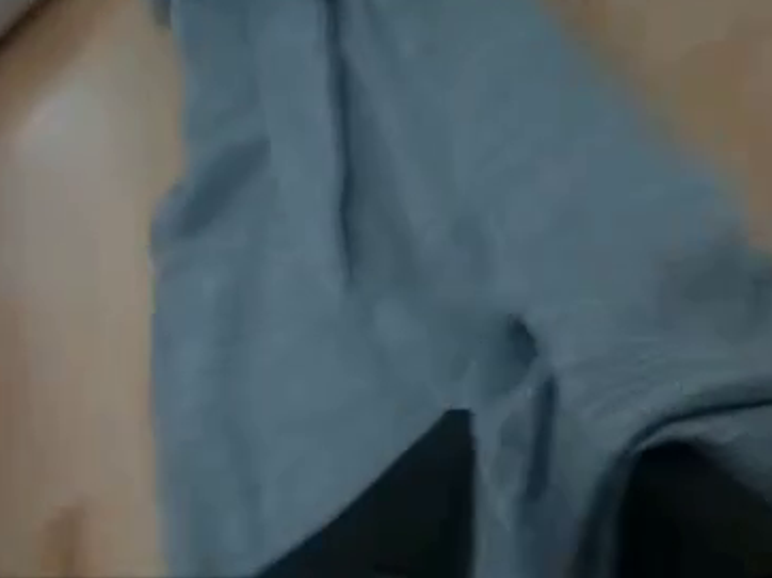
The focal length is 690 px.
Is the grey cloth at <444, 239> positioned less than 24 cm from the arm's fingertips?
Yes.
